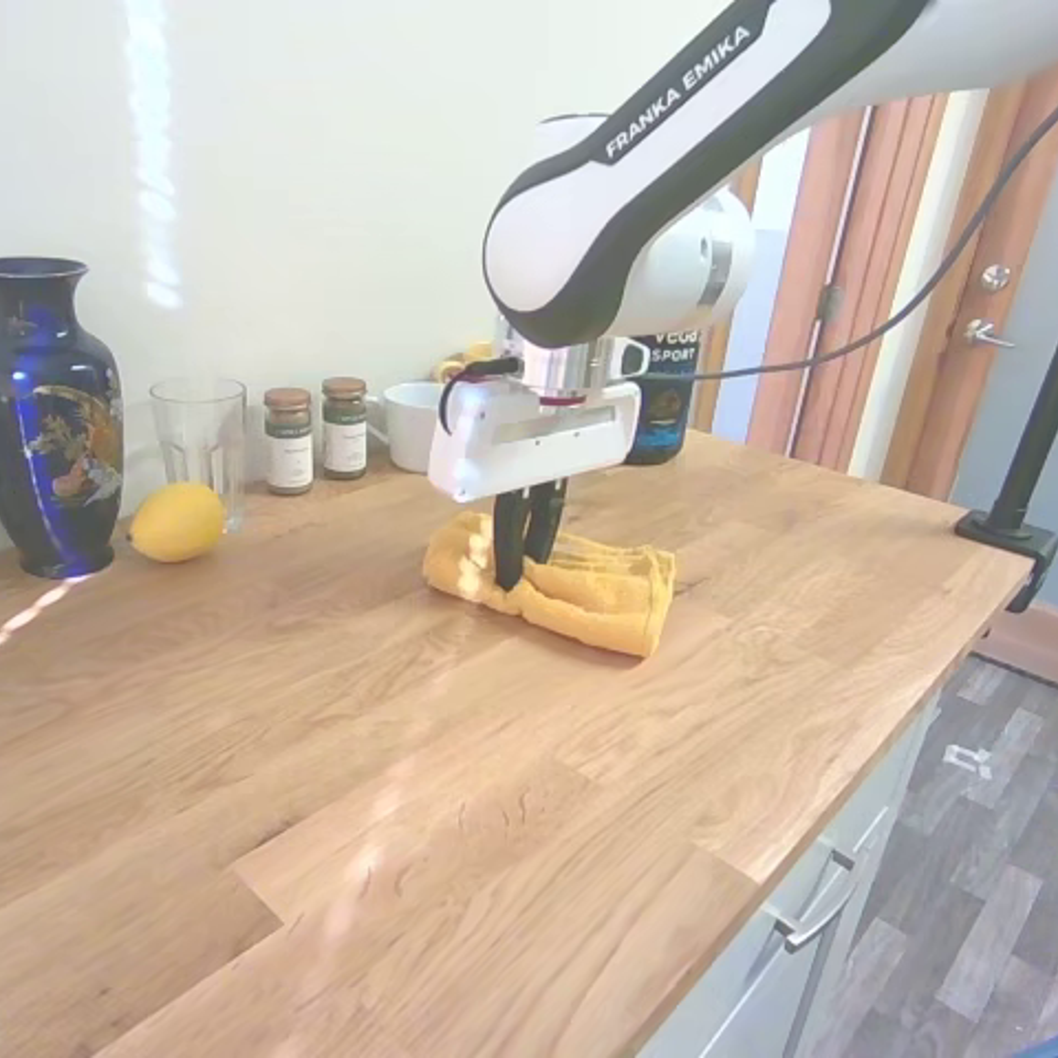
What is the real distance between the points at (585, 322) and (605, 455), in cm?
24.5
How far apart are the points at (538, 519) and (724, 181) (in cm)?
33.0
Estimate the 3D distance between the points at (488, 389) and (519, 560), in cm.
15.2
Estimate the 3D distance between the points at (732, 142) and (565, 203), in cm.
9.0
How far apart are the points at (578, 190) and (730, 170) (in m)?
0.077
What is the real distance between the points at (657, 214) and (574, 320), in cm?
7.1
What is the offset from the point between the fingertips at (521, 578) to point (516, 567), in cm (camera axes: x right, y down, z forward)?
-0.6, -1.0, -2.5
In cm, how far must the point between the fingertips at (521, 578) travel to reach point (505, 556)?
3.1
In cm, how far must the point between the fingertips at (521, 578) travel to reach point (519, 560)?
3.3
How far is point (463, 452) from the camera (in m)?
0.597
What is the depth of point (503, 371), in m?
0.611
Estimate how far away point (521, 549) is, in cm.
68.8
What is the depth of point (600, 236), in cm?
44.3
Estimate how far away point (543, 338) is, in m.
0.494
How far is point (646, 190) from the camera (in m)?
0.422
